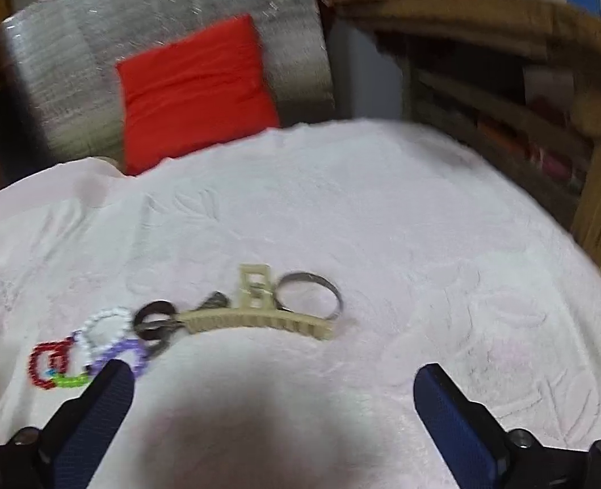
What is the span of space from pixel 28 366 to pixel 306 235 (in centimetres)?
35.7

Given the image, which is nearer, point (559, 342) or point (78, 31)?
point (559, 342)

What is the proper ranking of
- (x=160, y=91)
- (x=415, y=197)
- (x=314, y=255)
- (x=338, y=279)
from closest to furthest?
1. (x=338, y=279)
2. (x=314, y=255)
3. (x=415, y=197)
4. (x=160, y=91)

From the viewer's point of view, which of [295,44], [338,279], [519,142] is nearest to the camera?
[338,279]

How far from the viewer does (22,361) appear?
29.8 centimetres

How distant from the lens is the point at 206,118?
2.586 ft

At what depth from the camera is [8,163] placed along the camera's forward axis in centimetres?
81.6

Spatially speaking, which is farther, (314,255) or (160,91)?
(160,91)

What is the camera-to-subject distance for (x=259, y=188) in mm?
506

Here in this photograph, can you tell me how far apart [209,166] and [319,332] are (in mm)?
444

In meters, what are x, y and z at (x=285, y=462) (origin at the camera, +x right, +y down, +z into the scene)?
(-0.008, 0.145, 0.201)

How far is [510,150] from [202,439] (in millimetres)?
844

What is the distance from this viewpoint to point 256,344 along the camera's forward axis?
286 millimetres

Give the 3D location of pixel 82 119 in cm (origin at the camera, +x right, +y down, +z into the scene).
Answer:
(-69.9, -42.1, 92.7)

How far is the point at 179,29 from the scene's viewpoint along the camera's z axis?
82.6cm

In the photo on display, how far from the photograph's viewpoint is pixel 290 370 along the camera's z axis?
0.859 ft

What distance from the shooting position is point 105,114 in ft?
3.070

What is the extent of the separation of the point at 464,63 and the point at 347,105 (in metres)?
0.411

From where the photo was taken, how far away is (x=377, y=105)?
107.3cm

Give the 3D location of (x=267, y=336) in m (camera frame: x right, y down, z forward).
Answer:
(-0.028, 0.078, 0.290)

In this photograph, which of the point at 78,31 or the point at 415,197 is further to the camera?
the point at 78,31

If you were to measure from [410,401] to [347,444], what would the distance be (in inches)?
2.18

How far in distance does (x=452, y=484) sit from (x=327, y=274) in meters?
0.223
